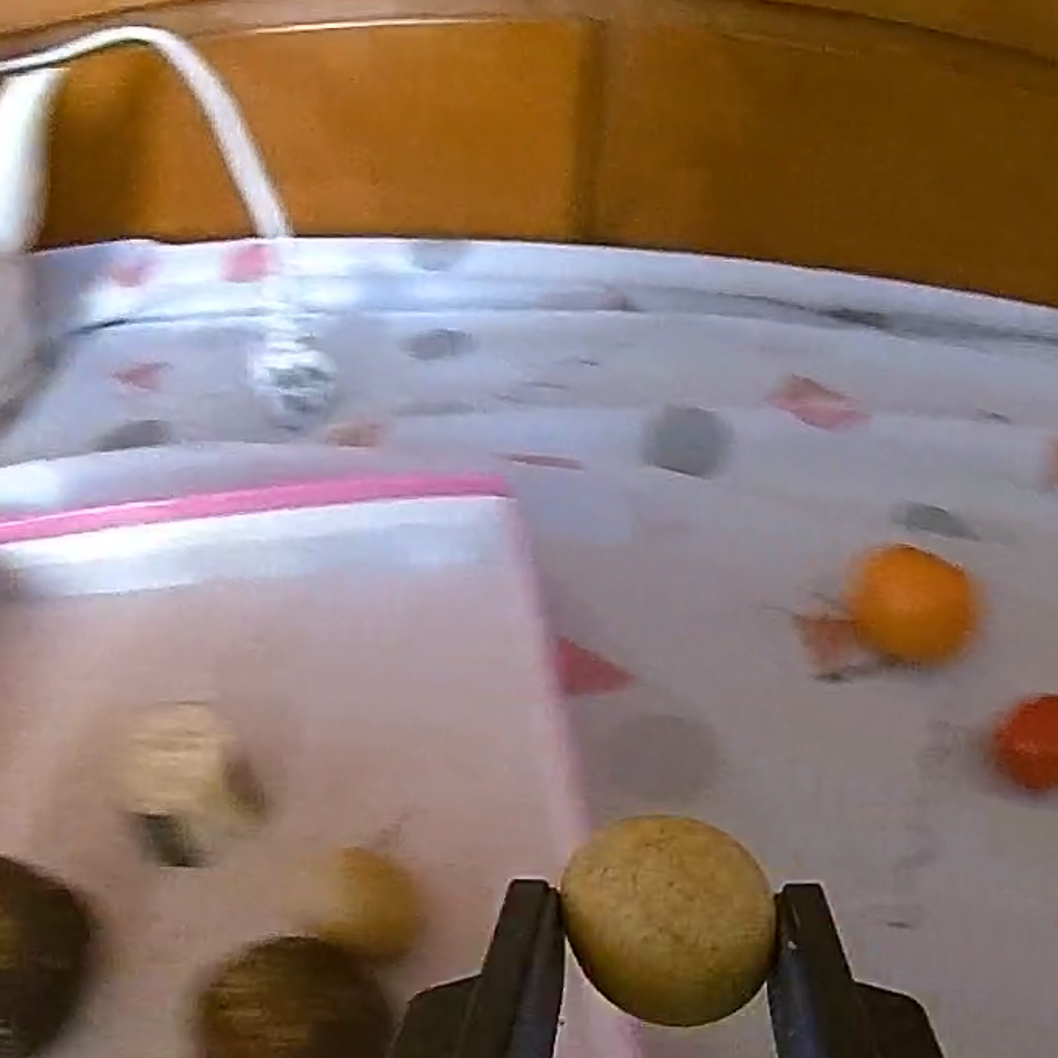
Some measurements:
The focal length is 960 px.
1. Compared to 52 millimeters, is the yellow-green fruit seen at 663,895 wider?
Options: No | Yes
No
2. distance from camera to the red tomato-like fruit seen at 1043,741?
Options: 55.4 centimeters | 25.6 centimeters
25.6 centimeters
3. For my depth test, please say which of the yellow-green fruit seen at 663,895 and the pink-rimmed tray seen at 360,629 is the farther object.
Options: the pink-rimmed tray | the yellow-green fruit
the pink-rimmed tray
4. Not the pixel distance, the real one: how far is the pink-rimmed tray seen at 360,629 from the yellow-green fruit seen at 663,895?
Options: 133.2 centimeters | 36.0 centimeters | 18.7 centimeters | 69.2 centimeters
18.7 centimeters
